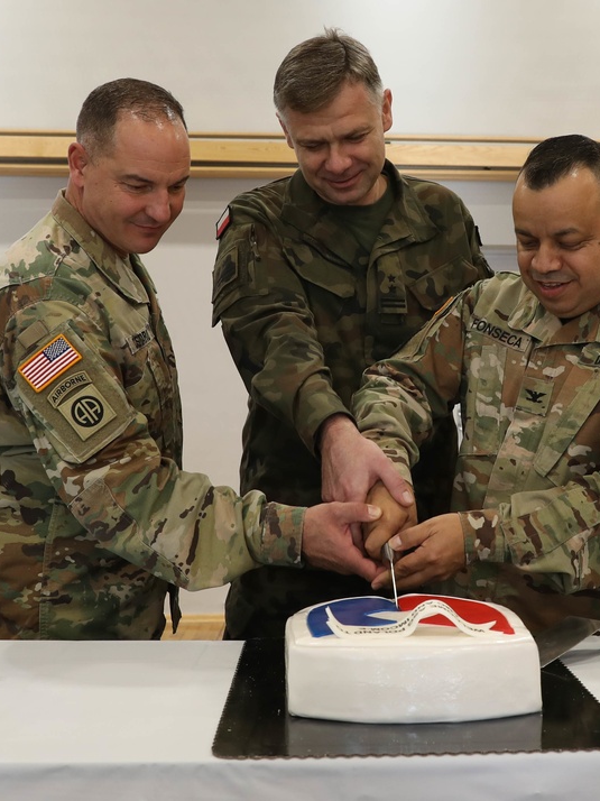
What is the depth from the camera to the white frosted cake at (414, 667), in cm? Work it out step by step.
Opposite edges: (285, 659), (539, 659)
True size across the line of sight ≈ 29.6 cm
Size in pixels = 539 − 285 = 254 px
Focal length ≈ 970 px
Depth = focal length × true size / size in pixels = 970 × 29.6 / 254 = 113.0 cm
